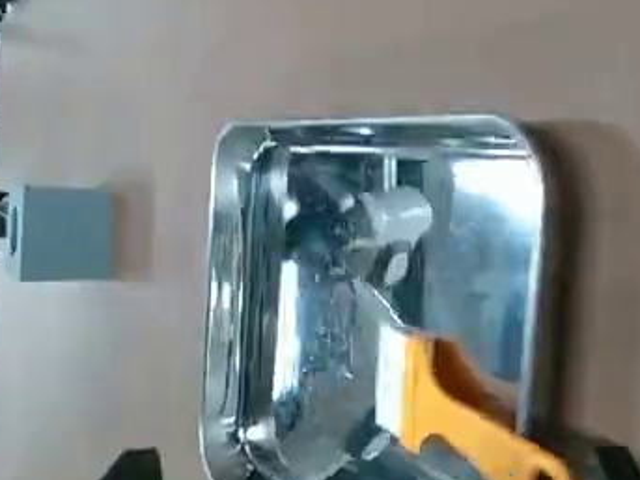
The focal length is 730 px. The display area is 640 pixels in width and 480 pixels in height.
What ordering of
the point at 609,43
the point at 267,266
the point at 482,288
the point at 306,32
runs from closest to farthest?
the point at 609,43, the point at 482,288, the point at 306,32, the point at 267,266

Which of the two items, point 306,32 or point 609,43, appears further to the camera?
point 306,32

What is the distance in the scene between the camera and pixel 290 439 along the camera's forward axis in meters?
0.395

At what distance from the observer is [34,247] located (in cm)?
72.0

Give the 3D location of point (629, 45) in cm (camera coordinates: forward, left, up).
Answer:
(19.7, -9.0, 5.6)

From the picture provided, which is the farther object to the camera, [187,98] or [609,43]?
[187,98]

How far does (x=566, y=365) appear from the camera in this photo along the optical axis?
0.221 metres

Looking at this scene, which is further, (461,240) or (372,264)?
(372,264)

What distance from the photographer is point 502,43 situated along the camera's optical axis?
0.245 m

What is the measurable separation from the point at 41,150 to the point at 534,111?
1.060m

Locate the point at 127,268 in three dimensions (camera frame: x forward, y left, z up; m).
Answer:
(0.701, 0.175, -0.025)

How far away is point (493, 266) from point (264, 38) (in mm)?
240

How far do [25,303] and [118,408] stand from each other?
2.136ft

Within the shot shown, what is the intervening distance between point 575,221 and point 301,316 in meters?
0.194

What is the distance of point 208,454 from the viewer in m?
0.437

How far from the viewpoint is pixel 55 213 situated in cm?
72.7

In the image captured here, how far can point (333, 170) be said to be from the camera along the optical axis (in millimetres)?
353

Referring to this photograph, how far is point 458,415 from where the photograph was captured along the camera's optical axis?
0.794 feet

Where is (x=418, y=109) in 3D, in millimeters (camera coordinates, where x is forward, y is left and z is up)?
(291, -41, 53)

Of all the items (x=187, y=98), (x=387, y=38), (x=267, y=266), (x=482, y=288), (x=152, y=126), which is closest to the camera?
(x=482, y=288)

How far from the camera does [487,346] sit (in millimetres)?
252

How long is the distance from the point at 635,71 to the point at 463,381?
12.7 cm

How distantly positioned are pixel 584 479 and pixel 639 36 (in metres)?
0.133
